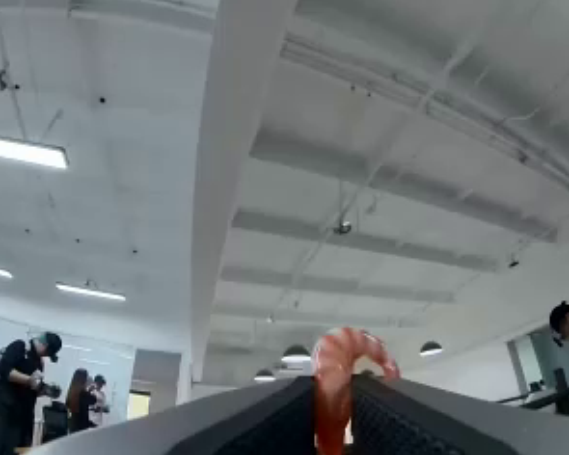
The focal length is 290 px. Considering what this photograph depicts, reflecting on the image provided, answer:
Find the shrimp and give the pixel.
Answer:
(334, 396)

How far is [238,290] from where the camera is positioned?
20.046 feet

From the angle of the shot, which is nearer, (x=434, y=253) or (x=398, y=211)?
(x=398, y=211)

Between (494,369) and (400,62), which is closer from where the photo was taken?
(400,62)

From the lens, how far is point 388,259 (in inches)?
206.62

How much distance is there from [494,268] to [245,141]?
263.03 inches

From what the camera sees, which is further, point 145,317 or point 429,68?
point 145,317

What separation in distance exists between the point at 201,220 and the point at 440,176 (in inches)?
124.14

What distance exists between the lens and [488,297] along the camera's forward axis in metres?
5.83

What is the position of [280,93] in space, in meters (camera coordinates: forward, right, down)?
(2.717, -0.060, -1.300)

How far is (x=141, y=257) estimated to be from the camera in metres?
5.33

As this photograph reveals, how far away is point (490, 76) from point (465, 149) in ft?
3.50

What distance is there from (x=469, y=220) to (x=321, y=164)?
2933 mm

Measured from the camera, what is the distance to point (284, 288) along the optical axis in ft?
19.16

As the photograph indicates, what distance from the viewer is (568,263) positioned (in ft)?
14.42

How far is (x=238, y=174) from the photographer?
55.12 inches

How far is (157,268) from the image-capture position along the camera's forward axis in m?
5.67

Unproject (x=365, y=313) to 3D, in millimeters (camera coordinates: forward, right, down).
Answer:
(6982, 2017, 2187)
